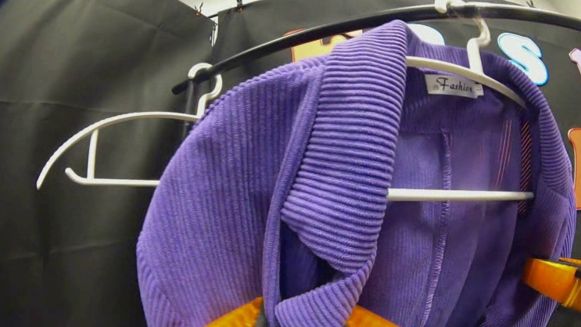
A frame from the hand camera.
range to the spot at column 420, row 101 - 0.139 m.
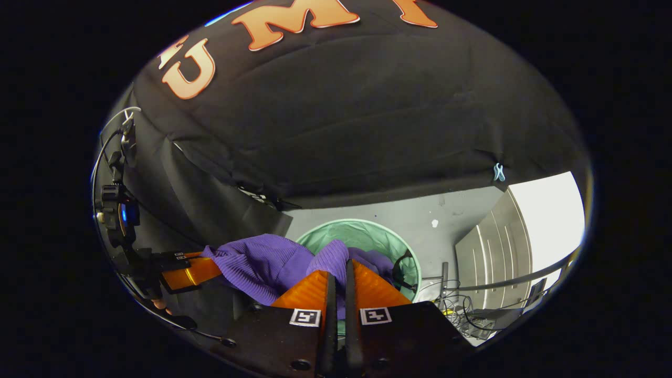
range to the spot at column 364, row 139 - 0.702 m.
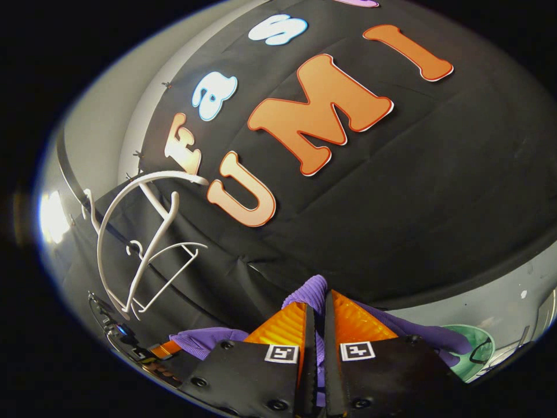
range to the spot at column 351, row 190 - 0.584 m.
